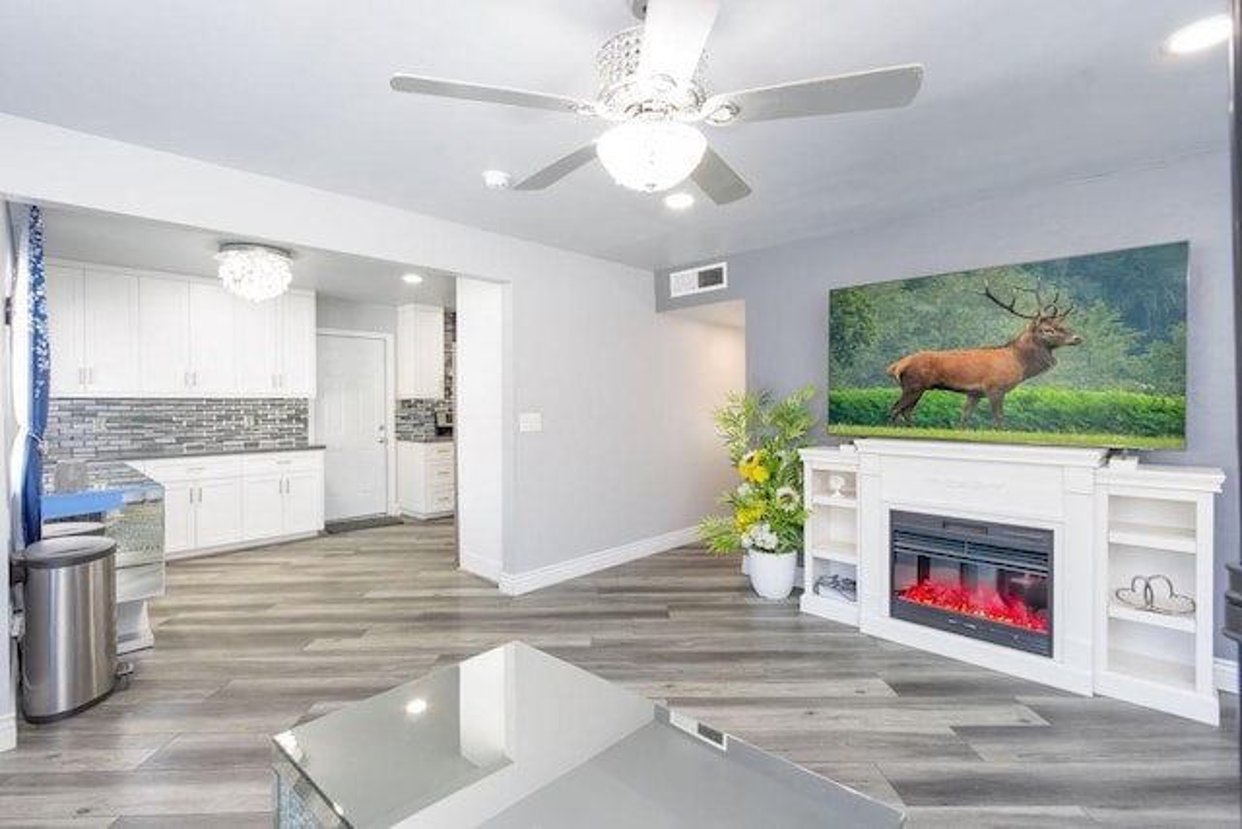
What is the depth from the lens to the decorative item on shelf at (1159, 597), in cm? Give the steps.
Edges: (1113, 591), (1195, 608)
Real size across the view ~ 38.3 cm
Apparent size = sqrt((1195 - 1113)**2 + (608 - 591)**2) = 84 px
Focal length ~ 590 px
Distance = focal length * real size / apparent size = 590 * 38.3 / 84 = 269.0 cm
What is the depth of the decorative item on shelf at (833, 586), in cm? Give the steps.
Edges: (815, 582), (856, 591)
Real size across the view ~ 26.3 cm
Apparent size = sqrt((856 - 815)**2 + (591 - 582)**2) = 42 px
Distance = focal length * real size / apparent size = 590 * 26.3 / 42 = 369.5 cm
